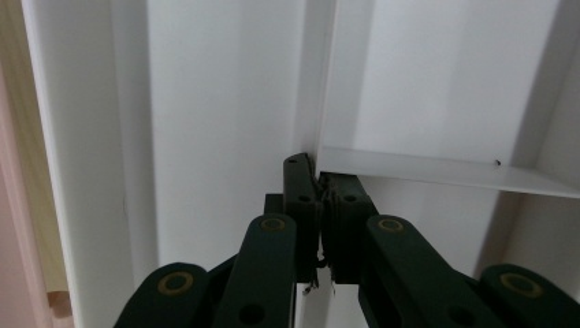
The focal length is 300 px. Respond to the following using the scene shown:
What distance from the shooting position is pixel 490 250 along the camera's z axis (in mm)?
109

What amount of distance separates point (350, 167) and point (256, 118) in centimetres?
4.3

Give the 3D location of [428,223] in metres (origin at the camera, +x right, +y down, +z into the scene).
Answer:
(0.050, 0.021, 0.107)

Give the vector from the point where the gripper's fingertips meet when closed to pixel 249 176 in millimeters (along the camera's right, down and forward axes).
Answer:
(-26, -2, 6)

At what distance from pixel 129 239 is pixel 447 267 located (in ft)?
0.362

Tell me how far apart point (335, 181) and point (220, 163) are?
55 mm

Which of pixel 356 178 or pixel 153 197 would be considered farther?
pixel 153 197

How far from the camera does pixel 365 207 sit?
0.246 feet

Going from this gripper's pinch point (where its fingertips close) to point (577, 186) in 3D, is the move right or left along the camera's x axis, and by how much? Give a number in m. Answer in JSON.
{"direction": "right", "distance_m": 0.074}

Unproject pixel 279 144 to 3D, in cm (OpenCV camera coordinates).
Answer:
(-0.4, -0.7, 10.8)

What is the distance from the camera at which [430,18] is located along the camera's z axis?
3.89 inches

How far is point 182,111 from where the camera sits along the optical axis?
0.376 feet

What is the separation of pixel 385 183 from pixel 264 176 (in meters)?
0.046

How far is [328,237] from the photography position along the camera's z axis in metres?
0.080

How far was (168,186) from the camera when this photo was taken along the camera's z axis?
12.7cm

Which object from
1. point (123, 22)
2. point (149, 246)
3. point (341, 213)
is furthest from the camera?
point (149, 246)

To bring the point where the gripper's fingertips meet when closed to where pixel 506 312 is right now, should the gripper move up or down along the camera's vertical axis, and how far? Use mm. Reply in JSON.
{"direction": "down", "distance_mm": 18}

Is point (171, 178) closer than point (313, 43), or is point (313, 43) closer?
point (313, 43)

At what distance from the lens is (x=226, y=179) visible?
4.84 inches

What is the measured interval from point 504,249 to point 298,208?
8.8cm

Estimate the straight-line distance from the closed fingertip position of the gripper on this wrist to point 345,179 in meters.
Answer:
0.027

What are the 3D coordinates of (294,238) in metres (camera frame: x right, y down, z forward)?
(0.001, 0.016, 0.065)

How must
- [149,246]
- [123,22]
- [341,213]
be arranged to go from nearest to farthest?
1. [341,213]
2. [123,22]
3. [149,246]

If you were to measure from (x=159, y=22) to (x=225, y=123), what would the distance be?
0.140ft

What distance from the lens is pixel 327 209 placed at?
8.2 cm

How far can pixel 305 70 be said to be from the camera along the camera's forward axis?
0.106 meters
